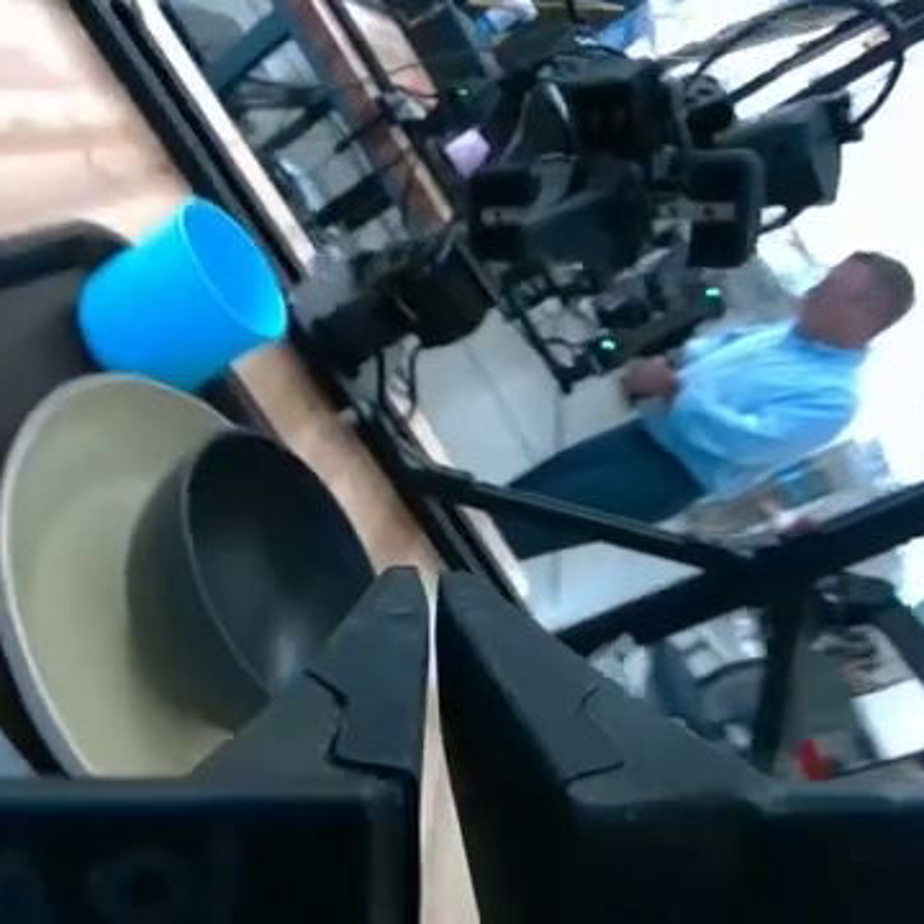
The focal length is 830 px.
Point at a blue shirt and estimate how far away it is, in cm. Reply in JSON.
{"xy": [763, 406], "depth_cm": 215.4}
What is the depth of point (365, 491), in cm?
70.8
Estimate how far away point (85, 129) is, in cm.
59.1
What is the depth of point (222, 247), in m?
0.494
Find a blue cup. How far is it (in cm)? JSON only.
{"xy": [183, 306], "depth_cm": 44.0}
